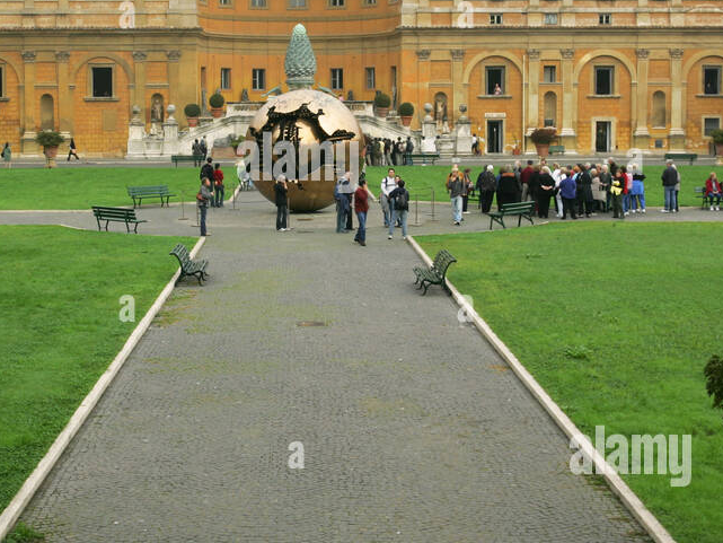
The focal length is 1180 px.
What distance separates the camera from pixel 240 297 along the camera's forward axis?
1934cm

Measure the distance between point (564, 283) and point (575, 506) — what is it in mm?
10699

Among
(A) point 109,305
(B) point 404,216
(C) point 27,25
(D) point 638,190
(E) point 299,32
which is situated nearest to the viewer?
(A) point 109,305

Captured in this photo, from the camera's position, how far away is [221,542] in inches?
357

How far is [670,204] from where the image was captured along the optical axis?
33688 millimetres

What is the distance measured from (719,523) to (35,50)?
193 ft

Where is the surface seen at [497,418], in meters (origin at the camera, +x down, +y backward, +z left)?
(1.54, -12.60, -1.43)

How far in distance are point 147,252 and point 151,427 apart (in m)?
12.5

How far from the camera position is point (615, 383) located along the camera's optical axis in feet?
45.3

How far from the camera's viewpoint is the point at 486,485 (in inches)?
413

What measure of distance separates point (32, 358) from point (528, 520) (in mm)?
7469

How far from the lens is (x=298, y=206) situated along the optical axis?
31.9 metres

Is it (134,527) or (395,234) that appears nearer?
(134,527)

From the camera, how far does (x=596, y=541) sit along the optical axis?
9.26 metres

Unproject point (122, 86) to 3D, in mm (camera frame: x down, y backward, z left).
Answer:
(-10086, -63290, 13044)

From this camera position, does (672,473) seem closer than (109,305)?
Yes

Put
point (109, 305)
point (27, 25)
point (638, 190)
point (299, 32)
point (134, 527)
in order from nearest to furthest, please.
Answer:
point (134, 527), point (109, 305), point (638, 190), point (299, 32), point (27, 25)

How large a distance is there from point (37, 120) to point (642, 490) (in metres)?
57.5

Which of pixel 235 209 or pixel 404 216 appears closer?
pixel 404 216

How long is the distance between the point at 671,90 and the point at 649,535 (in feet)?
193

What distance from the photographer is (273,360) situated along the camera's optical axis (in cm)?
1502

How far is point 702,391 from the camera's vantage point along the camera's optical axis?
1343 centimetres

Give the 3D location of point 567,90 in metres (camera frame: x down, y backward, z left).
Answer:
(-9.83, -64.37, -11.20)
